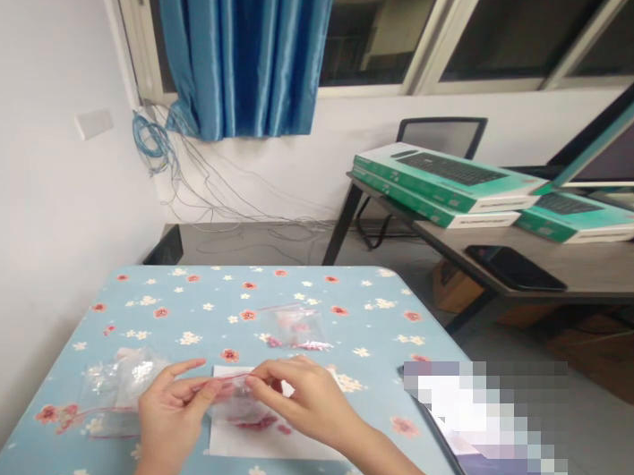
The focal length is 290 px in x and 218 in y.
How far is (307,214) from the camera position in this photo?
2.30 m

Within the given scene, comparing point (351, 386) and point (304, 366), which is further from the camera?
point (351, 386)

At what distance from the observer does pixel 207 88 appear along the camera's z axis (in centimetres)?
147.4

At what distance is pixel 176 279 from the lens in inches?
20.49

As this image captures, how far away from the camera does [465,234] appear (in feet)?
2.53

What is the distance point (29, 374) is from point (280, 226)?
1.94m

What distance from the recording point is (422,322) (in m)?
0.54

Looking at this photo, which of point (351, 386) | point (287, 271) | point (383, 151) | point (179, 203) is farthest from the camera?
point (179, 203)

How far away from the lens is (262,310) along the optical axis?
0.49 meters

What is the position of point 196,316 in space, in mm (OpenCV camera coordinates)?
(-197, 180, 440)

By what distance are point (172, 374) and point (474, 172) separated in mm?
884

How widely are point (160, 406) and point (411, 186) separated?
0.87 m

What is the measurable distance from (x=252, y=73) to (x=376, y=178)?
3.356 ft

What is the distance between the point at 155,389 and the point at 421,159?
1.02 meters

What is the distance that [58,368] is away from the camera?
0.940 feet

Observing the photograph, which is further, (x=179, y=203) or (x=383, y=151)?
(x=179, y=203)

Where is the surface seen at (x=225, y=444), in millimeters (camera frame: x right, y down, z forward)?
(-92, 307, 271)

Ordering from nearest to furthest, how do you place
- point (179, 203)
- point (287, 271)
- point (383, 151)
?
1. point (287, 271)
2. point (383, 151)
3. point (179, 203)

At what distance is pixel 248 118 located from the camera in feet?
5.28

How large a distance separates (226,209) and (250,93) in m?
0.90

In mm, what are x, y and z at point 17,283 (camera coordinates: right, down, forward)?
(-604, 117, 418)

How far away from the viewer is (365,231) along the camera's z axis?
2242 mm
